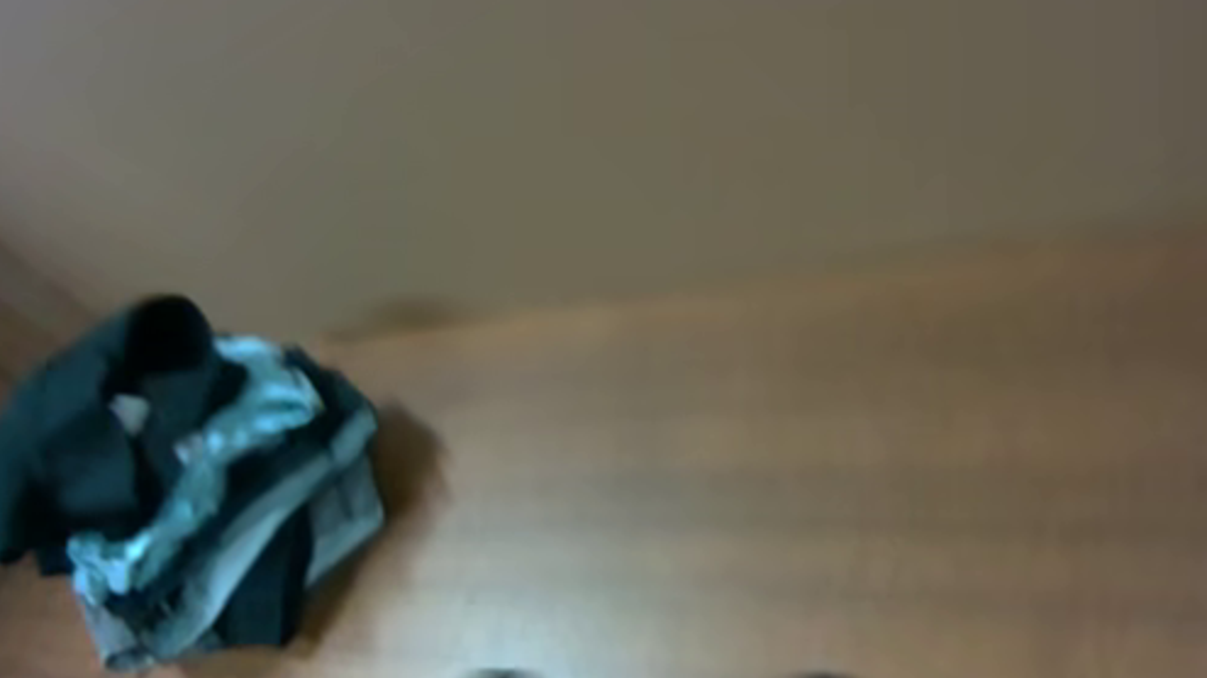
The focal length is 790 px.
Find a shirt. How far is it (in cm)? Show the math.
Pixel: (62, 445)
Edge pixels: (2, 562), (192, 305)
Apparent span = √((192 − 2)² + (562 − 305)²) = 320 px
Actual span ≈ 21.3 cm
Distance from the camera = focal length × actual span ÷ apparent span = 790 × 21.3 ÷ 320 = 52.6 cm
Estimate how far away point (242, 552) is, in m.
0.578
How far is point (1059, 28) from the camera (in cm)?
43.3
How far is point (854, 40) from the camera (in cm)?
46.3
